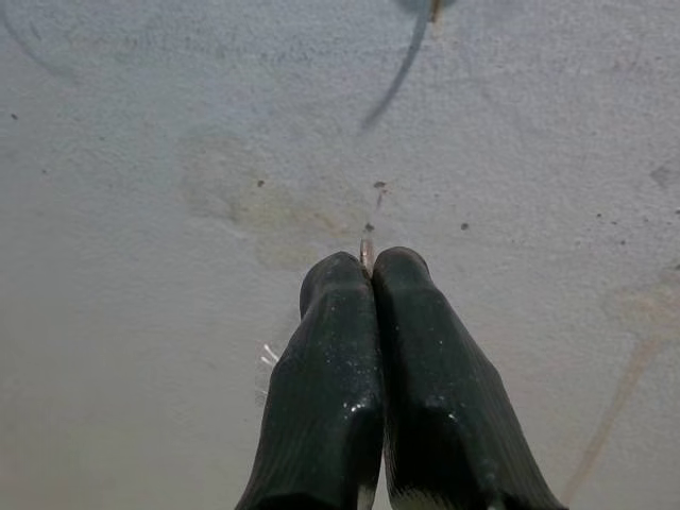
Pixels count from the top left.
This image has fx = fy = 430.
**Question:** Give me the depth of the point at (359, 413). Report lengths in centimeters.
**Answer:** 5.6 centimeters

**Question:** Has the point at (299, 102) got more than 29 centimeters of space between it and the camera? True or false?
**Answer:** false

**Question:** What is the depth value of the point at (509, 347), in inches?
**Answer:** 10.3 inches

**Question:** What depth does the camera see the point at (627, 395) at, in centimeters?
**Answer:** 26.1 centimeters

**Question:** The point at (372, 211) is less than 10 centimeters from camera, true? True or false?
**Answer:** false

